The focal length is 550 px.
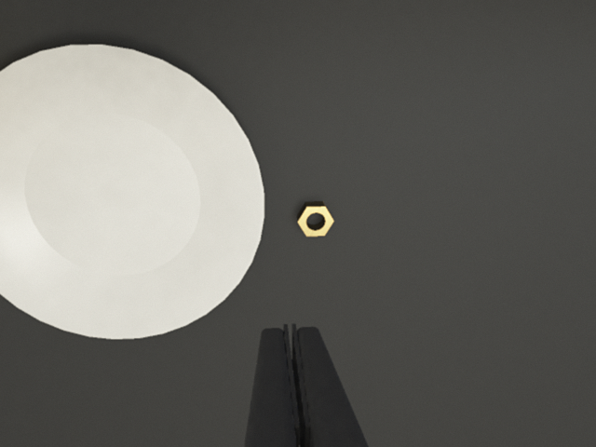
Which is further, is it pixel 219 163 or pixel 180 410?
pixel 180 410

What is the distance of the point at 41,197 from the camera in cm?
43.2

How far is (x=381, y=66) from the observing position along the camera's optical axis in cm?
42.2

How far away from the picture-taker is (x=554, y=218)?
0.487 meters

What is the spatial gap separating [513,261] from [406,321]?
10.9cm

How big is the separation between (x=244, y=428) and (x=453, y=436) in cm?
21.6

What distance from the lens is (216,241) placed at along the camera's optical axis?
1.489 feet

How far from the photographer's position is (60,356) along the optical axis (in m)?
0.495

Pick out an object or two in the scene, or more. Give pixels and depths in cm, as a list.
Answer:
- plate [103,191]: 43.5 cm
- nut [317,227]: 46.1 cm

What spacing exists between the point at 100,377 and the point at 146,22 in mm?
322

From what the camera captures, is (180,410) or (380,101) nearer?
(380,101)

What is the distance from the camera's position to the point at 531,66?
0.433 meters

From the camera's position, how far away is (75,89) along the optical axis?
1.299ft

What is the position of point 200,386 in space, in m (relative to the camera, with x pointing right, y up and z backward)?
(-0.093, -0.156, -0.523)

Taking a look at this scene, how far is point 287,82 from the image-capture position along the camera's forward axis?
1.377 feet

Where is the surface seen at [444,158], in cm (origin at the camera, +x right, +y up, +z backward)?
(12.0, 5.3, -45.6)

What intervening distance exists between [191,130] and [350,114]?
0.410 ft
